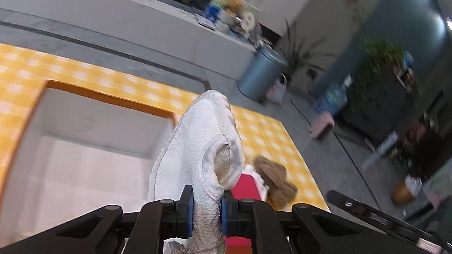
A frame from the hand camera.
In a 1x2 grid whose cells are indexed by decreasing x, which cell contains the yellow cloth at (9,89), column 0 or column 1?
column 1
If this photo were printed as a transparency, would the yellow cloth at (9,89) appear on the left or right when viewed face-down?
right
